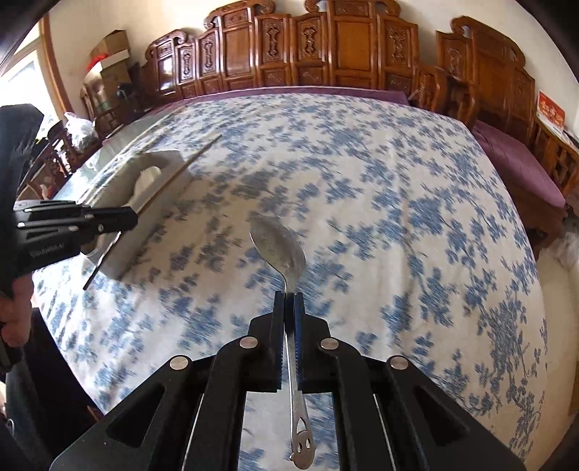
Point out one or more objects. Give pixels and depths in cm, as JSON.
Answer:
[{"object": "box", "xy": [119, 254], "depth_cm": 21.7}, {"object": "metal spoon", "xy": [279, 250], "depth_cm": 15.7}, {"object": "chopstick", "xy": [181, 170], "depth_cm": 29.3}]

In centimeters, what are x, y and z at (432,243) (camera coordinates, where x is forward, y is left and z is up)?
(20.8, -15.8, 0.1)

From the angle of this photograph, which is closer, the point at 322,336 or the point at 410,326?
the point at 322,336

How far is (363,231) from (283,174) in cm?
14.2

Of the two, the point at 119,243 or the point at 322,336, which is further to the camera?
the point at 119,243

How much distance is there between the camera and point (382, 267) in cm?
19.9

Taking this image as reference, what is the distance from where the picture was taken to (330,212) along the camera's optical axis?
0.25 metres

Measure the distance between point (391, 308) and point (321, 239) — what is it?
0.322 feet

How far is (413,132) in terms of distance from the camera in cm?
36.8

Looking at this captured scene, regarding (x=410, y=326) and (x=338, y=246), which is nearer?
(x=410, y=326)

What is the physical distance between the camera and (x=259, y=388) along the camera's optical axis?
6.4 cm

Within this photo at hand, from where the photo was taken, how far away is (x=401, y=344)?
0.15 metres

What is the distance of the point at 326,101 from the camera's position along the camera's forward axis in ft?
1.61

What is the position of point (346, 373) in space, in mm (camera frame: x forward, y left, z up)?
(62, -19, -42)

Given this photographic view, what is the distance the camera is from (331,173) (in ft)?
0.96

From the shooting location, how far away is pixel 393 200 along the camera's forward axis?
0.25 meters

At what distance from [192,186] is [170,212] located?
0.06m

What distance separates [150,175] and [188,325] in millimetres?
255
